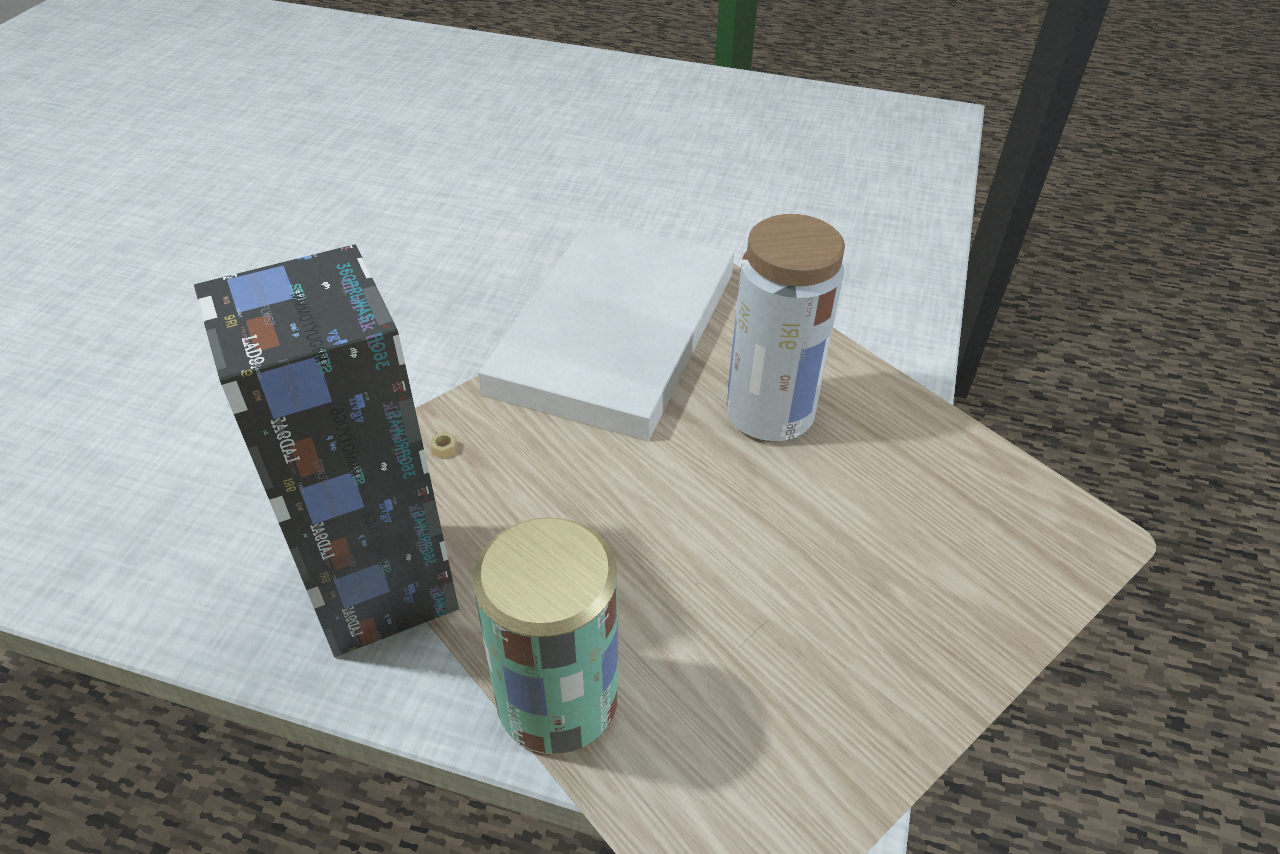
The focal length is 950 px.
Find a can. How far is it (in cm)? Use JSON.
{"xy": [550, 632], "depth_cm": 41.3}
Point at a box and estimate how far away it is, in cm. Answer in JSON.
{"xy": [610, 329], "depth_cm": 70.5}
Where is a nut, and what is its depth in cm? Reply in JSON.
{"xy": [441, 441], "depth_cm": 65.0}
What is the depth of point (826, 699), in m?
0.523
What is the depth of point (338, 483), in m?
0.449
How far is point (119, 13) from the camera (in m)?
1.142
